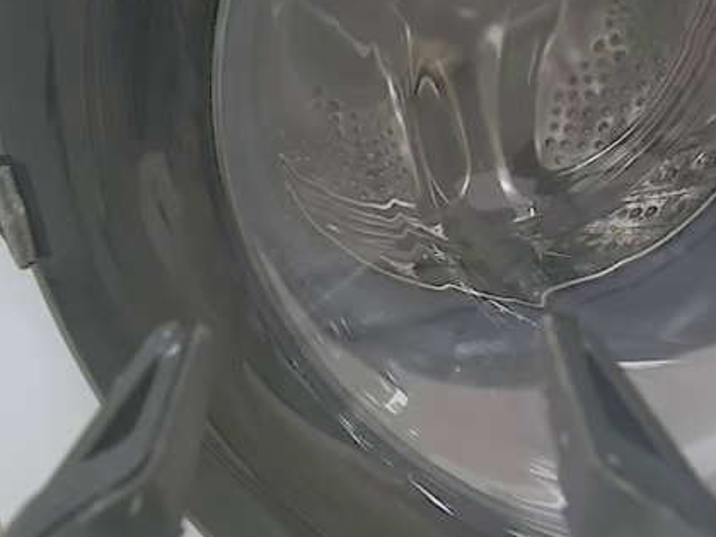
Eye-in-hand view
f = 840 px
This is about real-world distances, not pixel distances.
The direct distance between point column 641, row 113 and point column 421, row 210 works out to 0.126 metres.
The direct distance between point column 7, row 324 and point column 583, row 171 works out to 0.309 metres.
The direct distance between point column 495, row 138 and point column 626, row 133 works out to 0.070 metres.
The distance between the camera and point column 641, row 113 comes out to 0.437 metres.
